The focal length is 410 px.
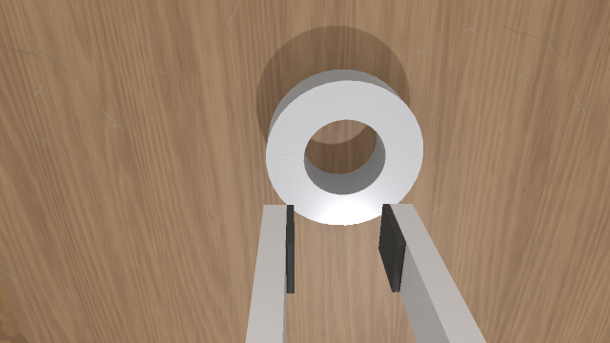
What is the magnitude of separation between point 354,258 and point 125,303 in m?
0.121

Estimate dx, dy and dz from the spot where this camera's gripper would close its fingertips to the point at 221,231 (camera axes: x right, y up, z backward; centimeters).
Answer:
(-4.7, -1.5, -9.8)

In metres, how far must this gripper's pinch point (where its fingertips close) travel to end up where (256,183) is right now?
0.093

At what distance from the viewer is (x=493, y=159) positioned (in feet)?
0.603

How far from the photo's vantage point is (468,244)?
0.204 meters

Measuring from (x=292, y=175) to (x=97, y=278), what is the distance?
0.120m

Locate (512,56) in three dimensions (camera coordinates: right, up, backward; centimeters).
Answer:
(8.3, 4.6, -16.4)

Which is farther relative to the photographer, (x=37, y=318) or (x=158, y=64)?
(x=37, y=318)

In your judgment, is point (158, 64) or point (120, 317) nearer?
point (158, 64)

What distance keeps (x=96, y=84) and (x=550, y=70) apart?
18.3 centimetres

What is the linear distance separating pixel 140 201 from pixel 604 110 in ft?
0.677

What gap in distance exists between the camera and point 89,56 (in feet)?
0.524

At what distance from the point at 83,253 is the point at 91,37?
0.104 metres

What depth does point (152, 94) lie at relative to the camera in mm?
167

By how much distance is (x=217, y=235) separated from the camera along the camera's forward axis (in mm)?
197

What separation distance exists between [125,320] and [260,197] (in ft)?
0.345

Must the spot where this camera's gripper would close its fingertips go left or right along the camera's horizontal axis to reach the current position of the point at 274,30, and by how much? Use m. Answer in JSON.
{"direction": "left", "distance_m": 0.019}

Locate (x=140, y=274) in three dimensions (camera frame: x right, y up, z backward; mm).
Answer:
(-82, -52, -206)

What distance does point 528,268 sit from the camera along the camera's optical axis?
0.693 feet

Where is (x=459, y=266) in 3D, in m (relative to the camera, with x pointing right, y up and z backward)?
(0.079, -0.048, -0.209)

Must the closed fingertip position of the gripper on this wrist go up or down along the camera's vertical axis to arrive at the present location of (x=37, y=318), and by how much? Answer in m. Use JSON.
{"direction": "down", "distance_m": 0.064}

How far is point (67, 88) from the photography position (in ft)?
0.540

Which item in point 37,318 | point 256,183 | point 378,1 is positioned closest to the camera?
point 378,1

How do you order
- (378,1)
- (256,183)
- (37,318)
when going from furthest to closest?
(37,318) → (256,183) → (378,1)

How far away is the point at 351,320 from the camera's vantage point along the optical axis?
224 mm

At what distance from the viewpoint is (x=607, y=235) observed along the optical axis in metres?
0.204

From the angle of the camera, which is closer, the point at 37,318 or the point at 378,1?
the point at 378,1
